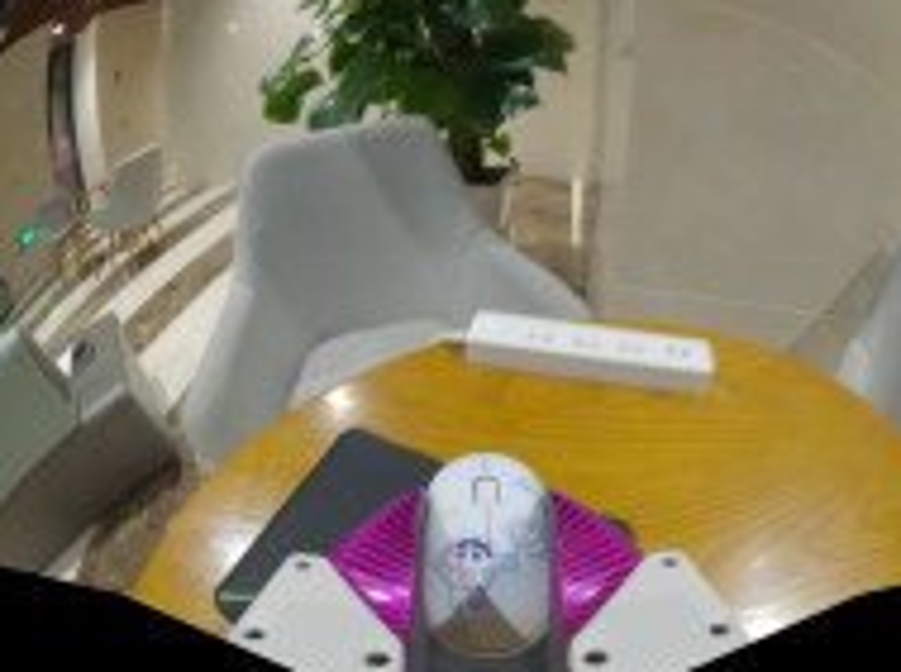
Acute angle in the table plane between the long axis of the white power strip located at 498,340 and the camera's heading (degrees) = 70°
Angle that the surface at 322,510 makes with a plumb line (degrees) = 89°
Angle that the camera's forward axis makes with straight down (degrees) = 52°
